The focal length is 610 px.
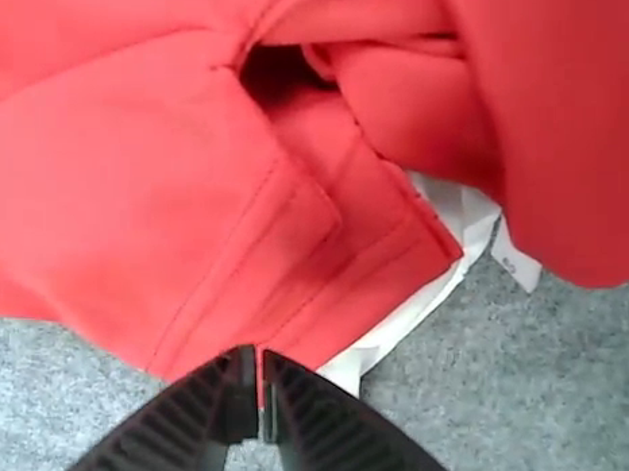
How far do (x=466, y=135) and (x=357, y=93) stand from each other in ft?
0.074

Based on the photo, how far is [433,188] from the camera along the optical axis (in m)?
0.137

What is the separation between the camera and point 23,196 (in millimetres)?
143

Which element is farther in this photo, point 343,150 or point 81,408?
point 81,408

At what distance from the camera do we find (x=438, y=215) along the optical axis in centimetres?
14.2

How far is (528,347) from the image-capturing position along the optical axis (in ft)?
0.671

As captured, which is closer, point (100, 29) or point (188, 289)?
point (100, 29)

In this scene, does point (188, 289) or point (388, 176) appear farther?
point (188, 289)

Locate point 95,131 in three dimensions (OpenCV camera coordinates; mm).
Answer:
(-47, -22, 129)

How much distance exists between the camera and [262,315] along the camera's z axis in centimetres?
15.7

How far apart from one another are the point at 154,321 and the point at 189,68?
82 mm

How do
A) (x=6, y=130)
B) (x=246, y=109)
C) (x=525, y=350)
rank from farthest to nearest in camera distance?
(x=525, y=350) → (x=6, y=130) → (x=246, y=109)

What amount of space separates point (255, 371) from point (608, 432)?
0.148 m

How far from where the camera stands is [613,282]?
126mm

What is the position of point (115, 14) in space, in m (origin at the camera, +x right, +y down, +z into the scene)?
(-0.039, -0.043, 0.119)

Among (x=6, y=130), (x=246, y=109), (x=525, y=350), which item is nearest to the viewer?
(x=246, y=109)

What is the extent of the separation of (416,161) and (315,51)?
0.104ft

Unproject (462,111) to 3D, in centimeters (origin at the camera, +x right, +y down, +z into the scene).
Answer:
(2.7, -2.3, 11.6)

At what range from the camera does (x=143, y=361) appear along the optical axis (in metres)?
0.189

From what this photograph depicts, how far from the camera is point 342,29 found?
11.6 centimetres

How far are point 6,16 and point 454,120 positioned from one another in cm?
9.6

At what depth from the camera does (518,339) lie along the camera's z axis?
204 millimetres

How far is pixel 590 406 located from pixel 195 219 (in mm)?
154
